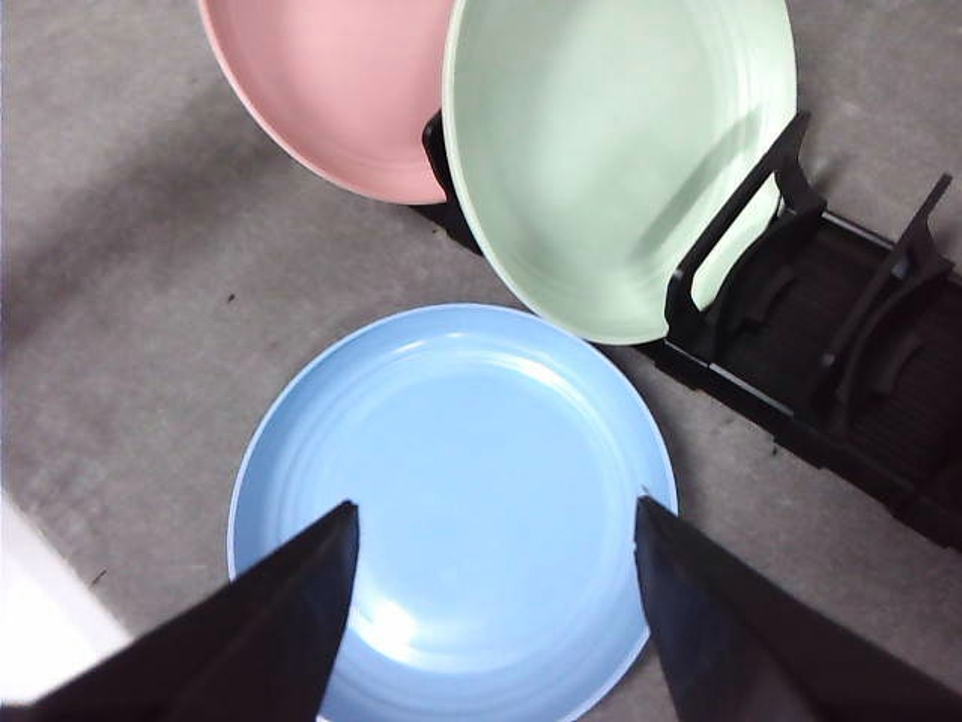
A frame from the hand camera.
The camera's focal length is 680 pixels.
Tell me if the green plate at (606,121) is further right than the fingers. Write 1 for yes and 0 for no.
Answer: 1
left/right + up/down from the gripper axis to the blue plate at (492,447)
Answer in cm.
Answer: 0.1 cm to the left and 8.7 cm down.
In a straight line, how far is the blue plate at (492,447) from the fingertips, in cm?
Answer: Approximately 20.7 cm.
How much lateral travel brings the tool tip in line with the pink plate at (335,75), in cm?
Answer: 8.2 cm to the left.
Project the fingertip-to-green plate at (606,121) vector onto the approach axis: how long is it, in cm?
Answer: Approximately 22.3 cm.
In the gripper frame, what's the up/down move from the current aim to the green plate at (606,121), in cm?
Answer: 6.1 cm up.
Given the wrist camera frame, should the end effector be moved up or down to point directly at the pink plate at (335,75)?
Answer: Up.
